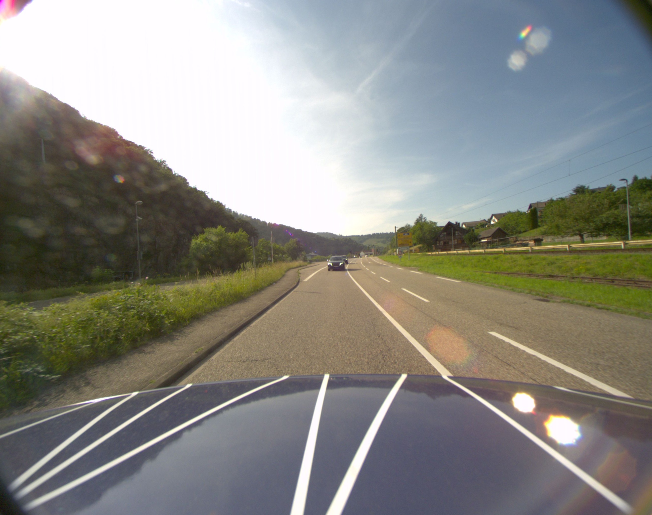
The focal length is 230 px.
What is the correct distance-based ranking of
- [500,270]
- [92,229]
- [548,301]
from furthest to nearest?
1. [92,229]
2. [500,270]
3. [548,301]

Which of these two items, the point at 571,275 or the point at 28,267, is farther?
the point at 28,267

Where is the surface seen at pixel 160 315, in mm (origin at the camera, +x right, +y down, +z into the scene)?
(-3599, 1190, 4948)

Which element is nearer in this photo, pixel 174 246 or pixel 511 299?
pixel 511 299

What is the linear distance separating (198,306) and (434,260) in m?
27.9

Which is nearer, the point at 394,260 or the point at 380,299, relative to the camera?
the point at 380,299

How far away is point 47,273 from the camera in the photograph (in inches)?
2200

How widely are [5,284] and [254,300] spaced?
3023 inches

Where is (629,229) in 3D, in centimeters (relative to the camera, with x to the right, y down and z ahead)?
(3238, -329, 2453)

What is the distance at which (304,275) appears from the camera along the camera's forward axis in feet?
67.9

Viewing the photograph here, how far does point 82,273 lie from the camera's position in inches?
2425

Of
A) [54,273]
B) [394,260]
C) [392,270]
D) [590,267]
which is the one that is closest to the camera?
[590,267]

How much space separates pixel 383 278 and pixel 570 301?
33.1 feet

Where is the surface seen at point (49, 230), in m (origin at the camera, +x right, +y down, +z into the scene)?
(-72.08, -7.64, 59.40)

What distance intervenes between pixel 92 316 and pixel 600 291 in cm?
1489

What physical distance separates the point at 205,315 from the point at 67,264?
275ft

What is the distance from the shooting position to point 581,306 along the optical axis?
6404mm

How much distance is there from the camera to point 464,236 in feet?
222

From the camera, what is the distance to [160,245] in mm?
75313

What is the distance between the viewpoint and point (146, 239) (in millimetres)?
73648

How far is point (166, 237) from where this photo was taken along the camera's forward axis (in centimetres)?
7698

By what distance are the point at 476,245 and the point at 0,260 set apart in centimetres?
10938

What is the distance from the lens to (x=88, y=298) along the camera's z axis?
1573 cm
